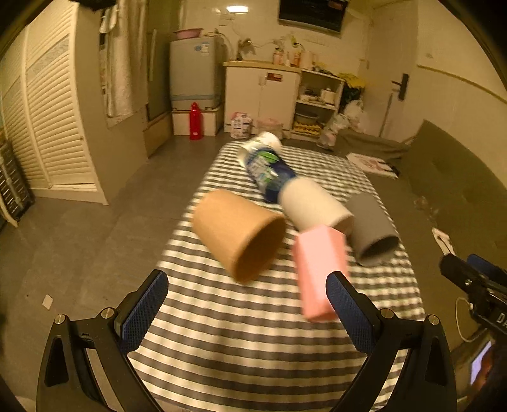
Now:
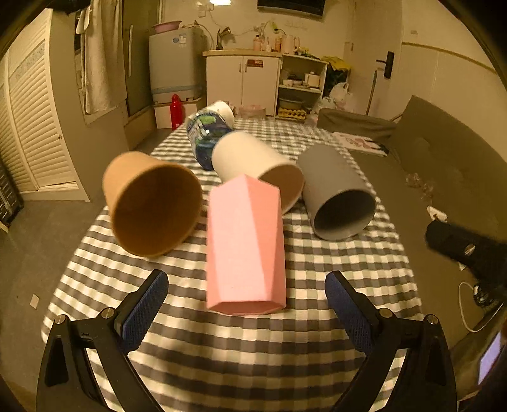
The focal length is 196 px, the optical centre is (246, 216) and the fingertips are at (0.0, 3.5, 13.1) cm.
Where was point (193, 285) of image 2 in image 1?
[284, 303]
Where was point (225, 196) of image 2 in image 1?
[313, 242]
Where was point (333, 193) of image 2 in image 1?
[374, 237]
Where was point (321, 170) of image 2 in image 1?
[365, 216]
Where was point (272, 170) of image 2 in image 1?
[340, 221]
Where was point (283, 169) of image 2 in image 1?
[346, 219]
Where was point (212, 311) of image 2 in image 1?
[302, 320]
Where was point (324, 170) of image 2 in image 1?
[368, 217]
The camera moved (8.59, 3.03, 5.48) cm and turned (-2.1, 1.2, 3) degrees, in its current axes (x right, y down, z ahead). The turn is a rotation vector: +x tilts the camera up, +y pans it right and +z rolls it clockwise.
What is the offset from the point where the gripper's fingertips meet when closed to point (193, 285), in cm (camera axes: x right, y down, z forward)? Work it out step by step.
Match in image 1: (284, 303)
Lens distortion: too large to triangulate
Depth: about 15.3 cm
Right of the camera: about -4.4 cm
Down from the camera: about 5.7 cm
From the fingertips = (right, down, depth) - fingertips = (-4.4, 5.7, 15.3) - (0.0, 3.5, 13.1) = (-4.4, 2.2, 2.2) cm
Between the fingers? no
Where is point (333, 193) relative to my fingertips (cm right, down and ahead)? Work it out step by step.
Match in image 1: (374, 237)
Lens distortion: too large to triangulate
Depth: about 15.4 cm
Right of the camera: about 7.4 cm
Down from the camera: about -2.0 cm
From the fingertips = (right, down, depth) - fingertips = (7.4, -2.0, 15.4) - (0.0, 3.5, 13.1) = (7.4, -5.5, 2.3) cm
Between the fingers? no
